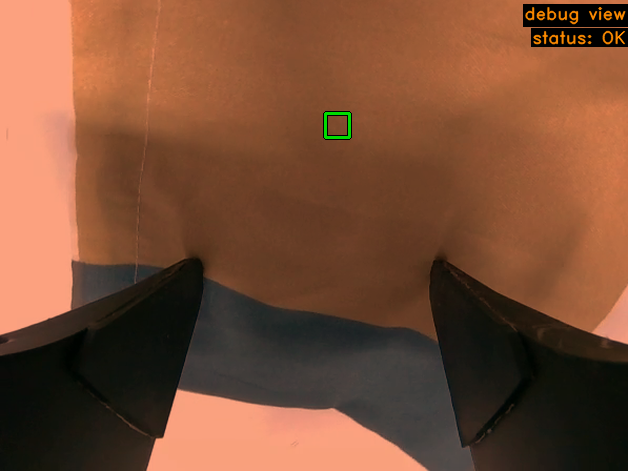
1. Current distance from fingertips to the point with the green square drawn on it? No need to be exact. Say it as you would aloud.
Fifty-five millimetres
